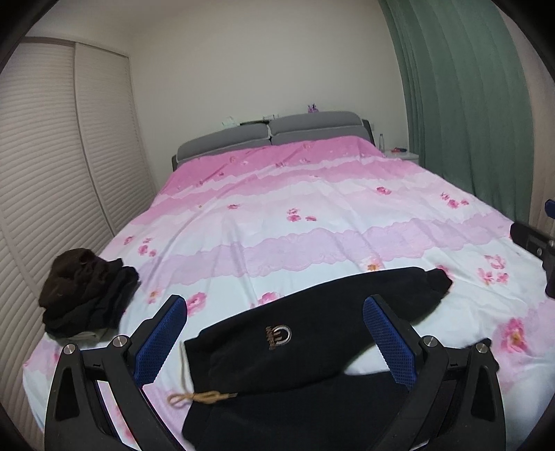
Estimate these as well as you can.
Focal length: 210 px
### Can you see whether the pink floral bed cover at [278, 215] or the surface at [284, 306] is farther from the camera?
The pink floral bed cover at [278, 215].

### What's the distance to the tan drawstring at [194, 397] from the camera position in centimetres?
Approx. 24.0 cm.

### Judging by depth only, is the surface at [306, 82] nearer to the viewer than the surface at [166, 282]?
Nope.

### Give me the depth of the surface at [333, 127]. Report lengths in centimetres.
Approx. 171.3 cm.

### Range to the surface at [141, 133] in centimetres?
Approx. 185.4 cm.

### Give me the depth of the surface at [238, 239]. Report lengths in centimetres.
Approx. 60.9 cm.

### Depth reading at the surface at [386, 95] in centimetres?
Approx. 171.1 cm.

